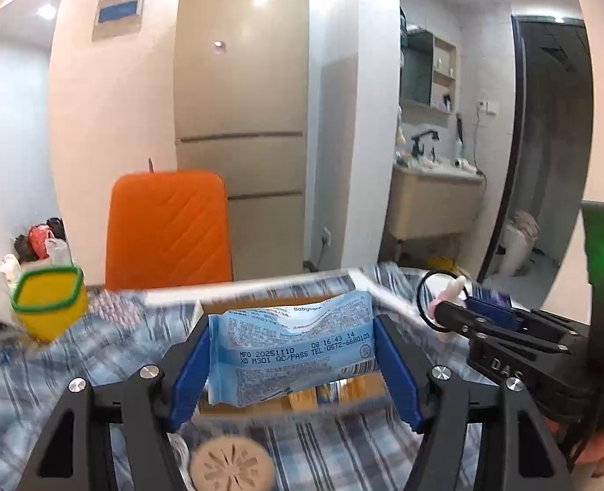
Judging from the image, how far is the blue wipes pack near <291, 347> from the spot at <218, 416>? Report lengths in mm.
Answer: 195 mm.
Give the depth of the spot at <372, 273> relative to the camera. Report lengths in mm.
Answer: 544 mm.
Which is at less depth: the spot at <118, 174> or the blue wipes pack near <291, 347>?
Answer: The blue wipes pack near <291, 347>.
The spot at <301, 275> — depth? Report lengths in mm.
Answer: 1327 mm.
In three-dimensional space, how far apart are the spot at <372, 273> and the spot at <301, 275>? Report lengths in mm.
Answer: 802 mm.
camera-to-spot at <442, 90> minus camera-to-spot at <218, 416>? Report lengths in mm.
Answer: 1387 mm.
